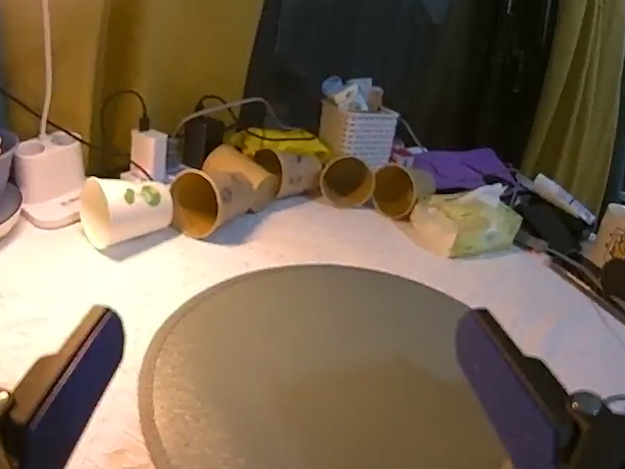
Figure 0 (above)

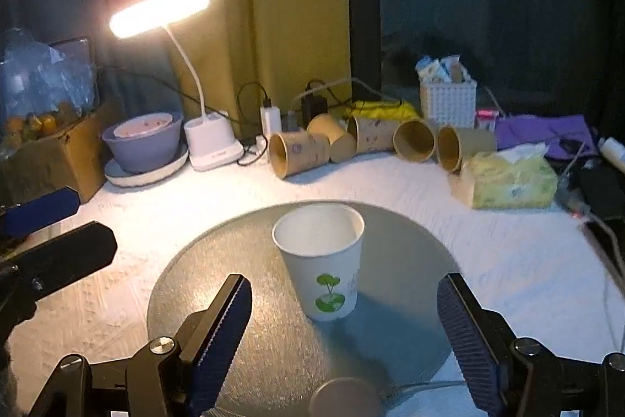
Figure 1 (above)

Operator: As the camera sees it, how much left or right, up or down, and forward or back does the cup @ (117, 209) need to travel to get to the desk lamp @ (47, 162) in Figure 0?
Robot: 11.2 cm to the left, 5.0 cm up, 5.0 cm forward.
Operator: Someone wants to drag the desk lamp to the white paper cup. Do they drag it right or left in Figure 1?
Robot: Right.
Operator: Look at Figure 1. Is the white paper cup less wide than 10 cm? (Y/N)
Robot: Y.
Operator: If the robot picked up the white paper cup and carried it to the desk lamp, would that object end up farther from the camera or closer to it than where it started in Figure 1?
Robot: Farther.
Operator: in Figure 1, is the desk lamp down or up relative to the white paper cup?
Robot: Up.
